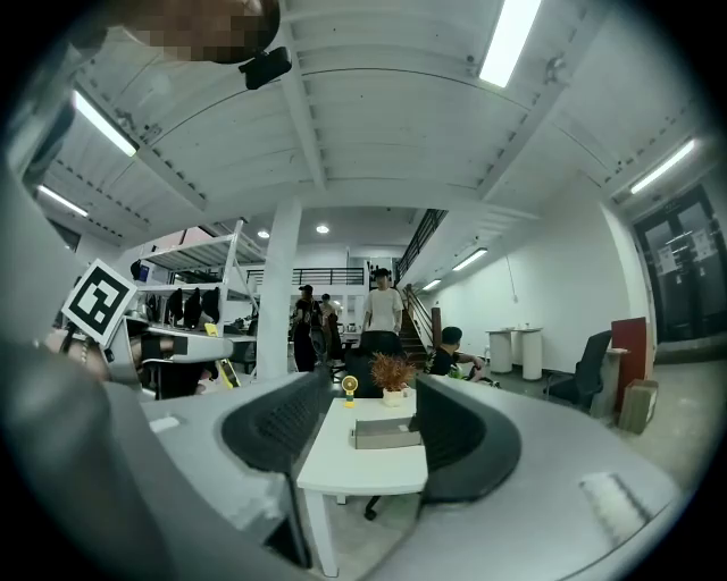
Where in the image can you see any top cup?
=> can't see any top cup
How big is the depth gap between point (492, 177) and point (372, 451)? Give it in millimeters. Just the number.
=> 1053
